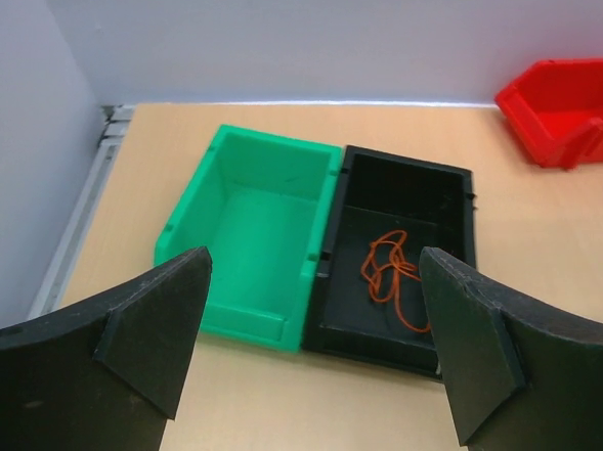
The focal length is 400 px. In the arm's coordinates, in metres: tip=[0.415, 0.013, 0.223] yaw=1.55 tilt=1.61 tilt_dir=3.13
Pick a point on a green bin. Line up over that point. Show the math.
Green bin: pixel (255, 206)
Where the gripper would land: (311, 410)
Gap right in the image: about -0.064 m
Gap up in the image: about 0.192 m
Image right, in the arm's axes = (cos(yaw), sin(yaw)) = (cos(1.55), sin(1.55)) = (0.021, 1.000)
Image up, in the arm's axes = (-sin(yaw), cos(yaw)) = (-1.000, 0.021)
Move = gap right * image right + gap up * image up = -0.064 * (0.021, 1.000) + 0.192 * (-1.000, 0.021) = (-0.193, -0.060) m
Goal = tip + move = (0.415, 0.013) + (-0.193, -0.060) = (0.222, -0.047) m
Length of the move = sqrt((-0.193)^2 + (-0.060)^2) = 0.202 m
Lined up before the move (within 0.02 m)? 0.202 >= 0.02, so no
